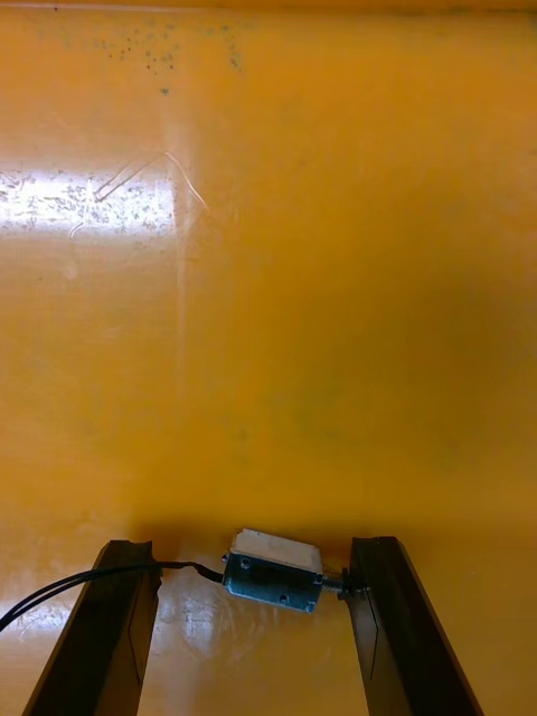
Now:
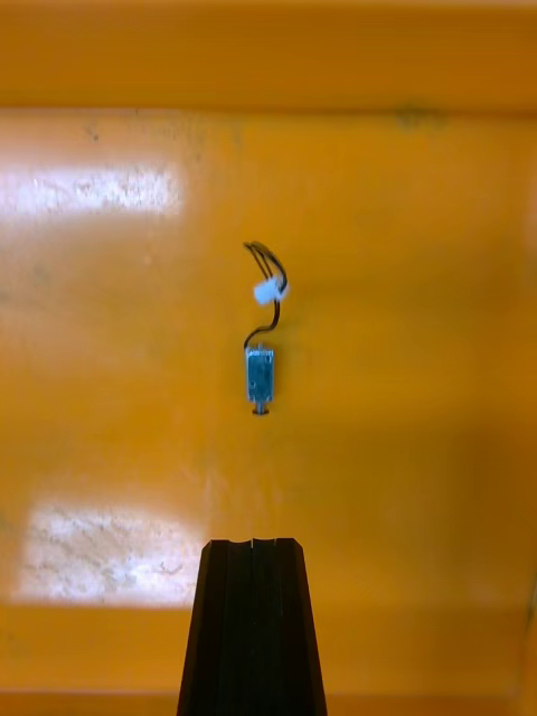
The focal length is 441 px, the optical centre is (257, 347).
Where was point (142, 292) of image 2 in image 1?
[62, 331]
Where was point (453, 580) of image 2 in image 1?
out of view
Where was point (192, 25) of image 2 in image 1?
out of view
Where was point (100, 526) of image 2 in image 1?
out of view
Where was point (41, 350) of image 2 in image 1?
out of view
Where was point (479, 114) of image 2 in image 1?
out of view
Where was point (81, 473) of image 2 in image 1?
out of view
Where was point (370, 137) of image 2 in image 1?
[479, 59]
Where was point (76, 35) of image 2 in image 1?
out of view
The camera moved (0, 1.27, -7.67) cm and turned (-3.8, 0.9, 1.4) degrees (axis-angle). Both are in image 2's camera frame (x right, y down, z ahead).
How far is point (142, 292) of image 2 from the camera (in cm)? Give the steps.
Match in image 1: (62, 331)
Lens distortion: small
Corrected for the turn = (62, 331) rotated by (3.8, -0.9, -1.4) degrees = (52, 306)
Parallax in x = 52 − 142 = -90 px
Pixels from centre = 52 − 257 = -205 px
Depth = (focal length × move right − pixels from centre × move ahead) ÷ parallax = (441 × 0 − (-205) × (-7.67)) ÷ (-90) = (0 − 1572.35) ÷ (-90) = -1572.35 ÷ (-90) = 17.5 cm
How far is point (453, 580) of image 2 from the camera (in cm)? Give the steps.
Match in image 1: out of view, so can't triangulate
Depth ≈ 20.3 cm
